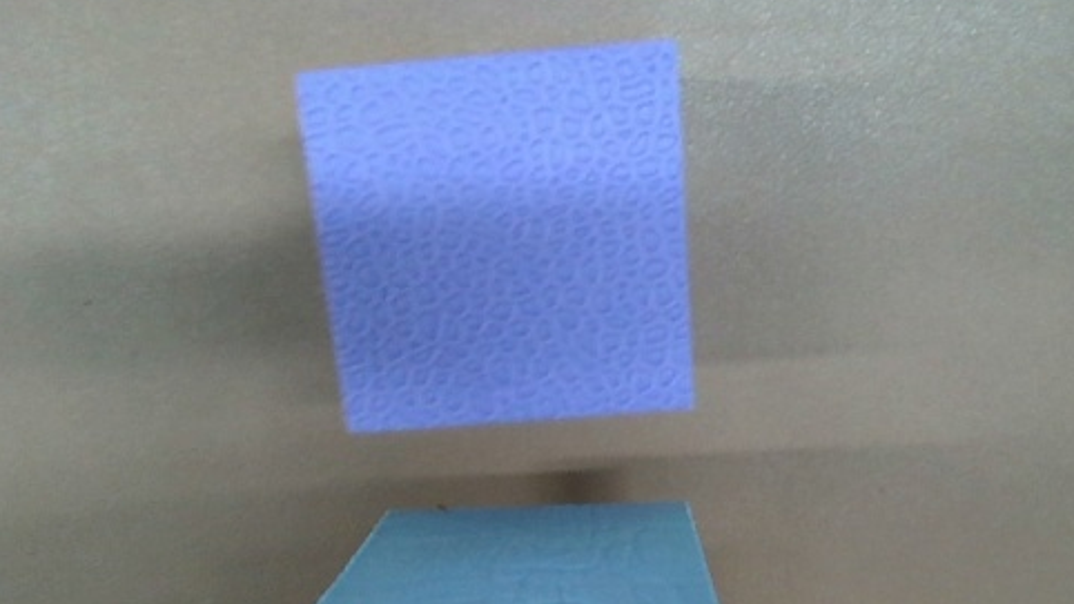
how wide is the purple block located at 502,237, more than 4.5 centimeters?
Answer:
yes
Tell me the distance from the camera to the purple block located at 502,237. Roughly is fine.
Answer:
It's about 13 centimeters away.
